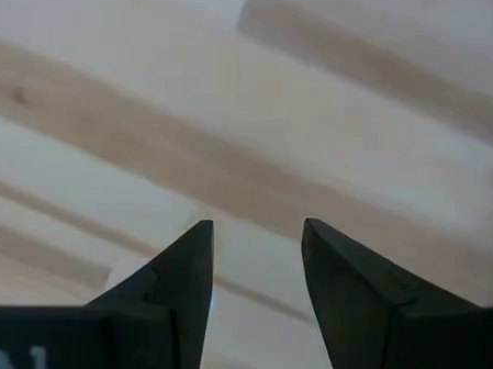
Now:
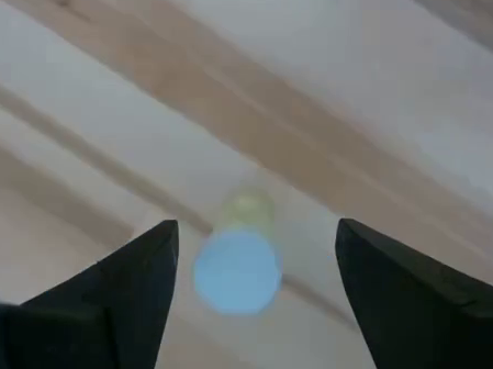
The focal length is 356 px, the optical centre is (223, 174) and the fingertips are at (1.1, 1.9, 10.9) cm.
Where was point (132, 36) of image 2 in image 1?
[81, 118]
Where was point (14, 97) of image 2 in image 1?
out of view
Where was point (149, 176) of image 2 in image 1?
[118, 226]
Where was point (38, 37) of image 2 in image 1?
[7, 131]
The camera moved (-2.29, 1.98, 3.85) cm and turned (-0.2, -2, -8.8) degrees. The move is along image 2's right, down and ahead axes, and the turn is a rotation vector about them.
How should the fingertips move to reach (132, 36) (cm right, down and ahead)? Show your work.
Same point in image 1: (81, 118)
Lens distortion: small
With the camera's turn undone = (81, 118) rotated by (0.2, 2, 8.8) degrees = (105, 98)
Parallax in y = 98 − 36 = 62 px
Pixels from centre = 98 − 174 = -76 px
Depth = (focal length × move down − pixels from centre × move ahead) ÷ parallax = (356 × 1.98 − (-76) × 3.85) ÷ 62 = (704.88 − (-292.6)) ÷ 62 = 997.48 ÷ 62 = 16.1 cm
Right of the camera = (x − centre x) × depth ÷ focal length = (132 − 223) × 16.1 ÷ 356 = -4.1 cm
Down from the camera = (y − centre y) × depth ÷ focal length = (36 − 174) × 16.1 ÷ 356 = -6.2 cm
From the fingertips = (right, down, depth) − fingertips = (-4.1, -6.2, 16.1) − (1.1, 1.9, 10.9) = (-5.2, -8.1, 5.2) cm
Would closing now pinch that exact spot? no
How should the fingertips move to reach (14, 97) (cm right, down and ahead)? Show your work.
Same point in image 1: out of view, so can't triangulate
Depth by eye ≈ 16.9 cm
Right of the camera = (x − centre x) × depth ÷ focal length = (14 − 223) × 16.9 ÷ 356 = -9.9 cm
Down from the camera = (y − centre y) × depth ÷ focal length = (97 − 174) × 16.9 ÷ 356 = -3.7 cm
From the fingertips = (right, down, depth) − fingertips = (-9.9, -3.7, 16.9) − (1.1, 1.9, 10.9) = (-11.0, -5.6, 6.0) cm
Would closing now pinch that exact spot? no
